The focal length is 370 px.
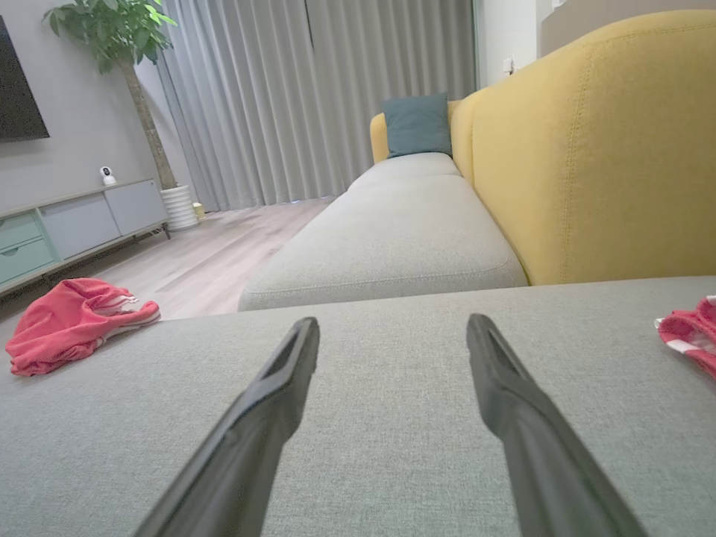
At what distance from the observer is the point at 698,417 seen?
0.211m

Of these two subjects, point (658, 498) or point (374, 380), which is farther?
point (374, 380)

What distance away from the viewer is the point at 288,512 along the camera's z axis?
213mm

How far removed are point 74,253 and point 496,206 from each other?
249.7 centimetres

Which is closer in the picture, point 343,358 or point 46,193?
point 343,358

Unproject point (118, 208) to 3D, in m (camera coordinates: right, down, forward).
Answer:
(-1.655, -0.410, 2.695)

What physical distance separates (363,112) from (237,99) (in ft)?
4.023

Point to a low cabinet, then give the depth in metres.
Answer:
(21, 238), 2.055 metres

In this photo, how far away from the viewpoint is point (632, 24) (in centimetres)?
46.2

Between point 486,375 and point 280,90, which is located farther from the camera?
point 280,90

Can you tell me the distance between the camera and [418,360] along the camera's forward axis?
32.2 centimetres

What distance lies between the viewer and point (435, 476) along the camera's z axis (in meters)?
0.213

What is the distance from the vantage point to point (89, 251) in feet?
8.035

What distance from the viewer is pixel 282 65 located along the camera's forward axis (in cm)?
357.4

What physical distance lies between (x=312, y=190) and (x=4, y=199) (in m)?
2.336

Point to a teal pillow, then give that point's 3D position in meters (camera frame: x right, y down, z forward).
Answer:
(418,124), at (0.426, -1.011, 2.648)

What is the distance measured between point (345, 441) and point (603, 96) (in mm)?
521

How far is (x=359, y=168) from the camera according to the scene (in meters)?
3.763

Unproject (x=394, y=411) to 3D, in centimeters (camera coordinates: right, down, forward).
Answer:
(2.7, 10.8, 26.9)
